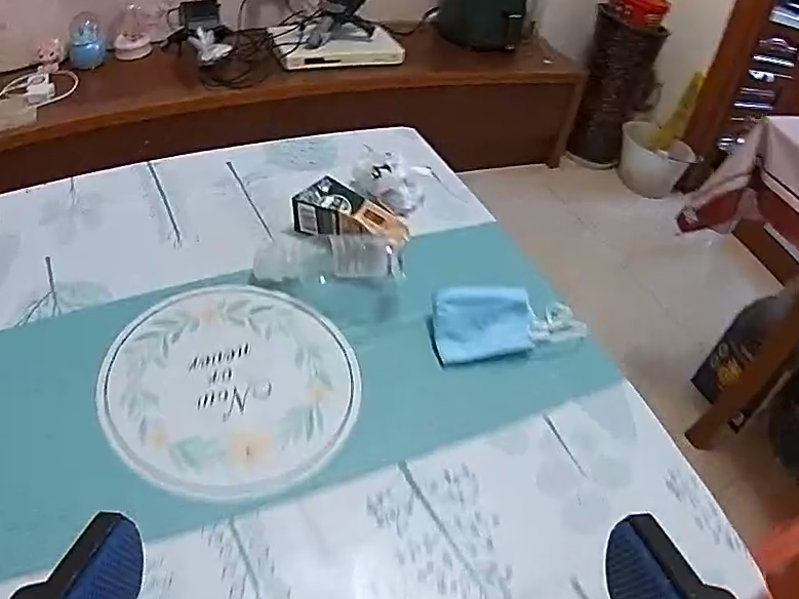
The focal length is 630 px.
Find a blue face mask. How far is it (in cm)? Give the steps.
Pixel: (474, 320)
Endpoints: (503, 287), (512, 354)
Span in the image = √((512 − 503)² + (354 − 287)²) = 68 px
Physical span ≈ 5.7 cm
Depth = focal length × physical span ÷ span in the image = 630 × 5.7 ÷ 68 = 52.8 cm
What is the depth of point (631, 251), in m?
1.78
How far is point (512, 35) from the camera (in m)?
1.72
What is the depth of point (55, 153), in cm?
130.9
